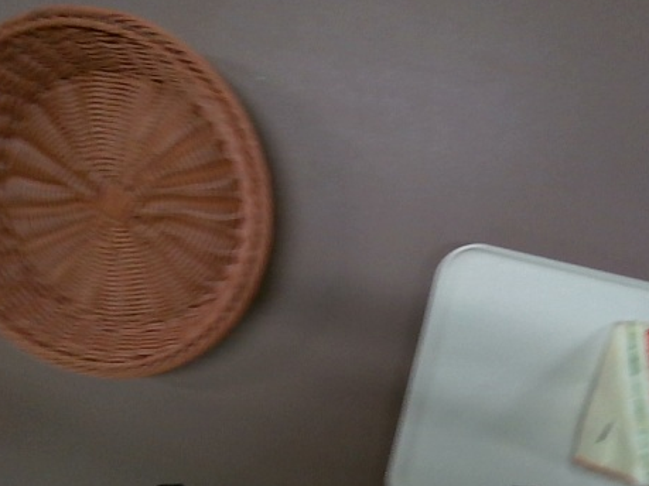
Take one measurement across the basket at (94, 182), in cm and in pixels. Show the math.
Actual span ~ 28.7 cm
Edge pixels: (106, 12), (106, 375)
Apparent span = 375 - 12 = 363 px
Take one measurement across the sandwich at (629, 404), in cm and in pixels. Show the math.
Actual span ~ 14.2 cm
Edge pixels: (627, 483), (633, 321)
Apparent span = sqrt((633 - 627)**2 + (483 - 321)**2) = 162 px
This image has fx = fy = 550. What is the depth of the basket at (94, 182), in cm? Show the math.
Depth = focal length * actual span / apparent span = 550 * 28.7 / 363 = 43.5 cm
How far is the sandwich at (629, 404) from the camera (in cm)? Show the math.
Depth = focal length * actual span / apparent span = 550 * 14.2 / 162 = 48.2 cm
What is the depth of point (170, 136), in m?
0.464
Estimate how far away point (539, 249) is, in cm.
48.3
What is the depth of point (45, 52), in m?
0.432
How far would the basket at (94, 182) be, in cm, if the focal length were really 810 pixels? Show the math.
Depth = focal length * actual span / apparent span = 810 * 28.7 / 363 = 64.0 cm
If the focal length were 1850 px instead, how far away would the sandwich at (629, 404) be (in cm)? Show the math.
Depth = focal length * actual span / apparent span = 1850 * 14.2 / 162 = 162.2 cm
